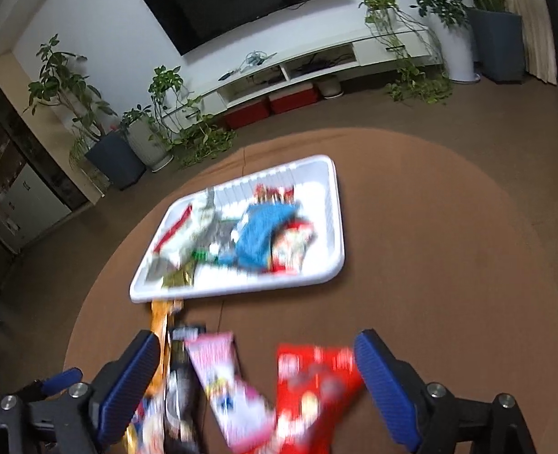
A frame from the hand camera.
How far does the camera sit from the white tray at (x=335, y=197)? 31.2 cm
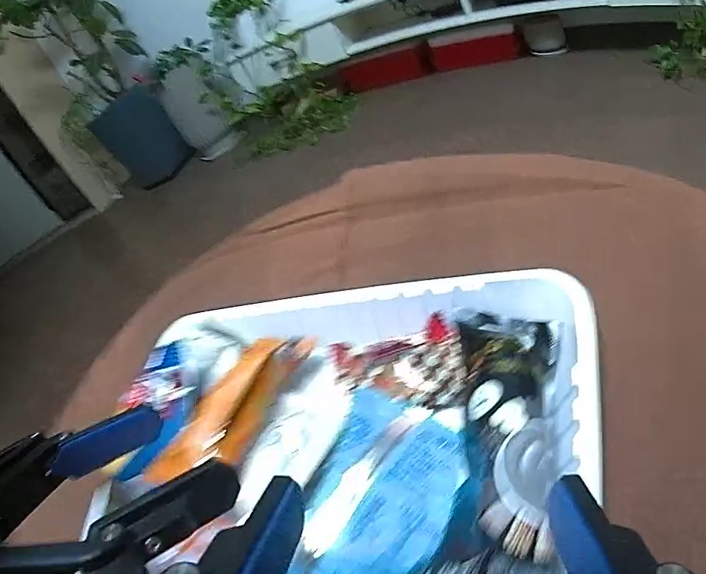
How far does the camera sit from the orange bar at (x=226, y=413)? 22.9 cm
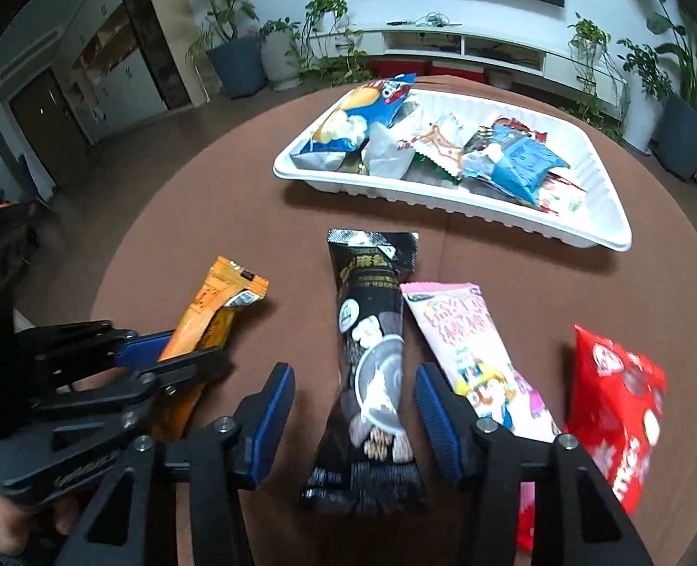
How far does the camera sit from the white tray at (x=585, y=236)? 14.6 cm
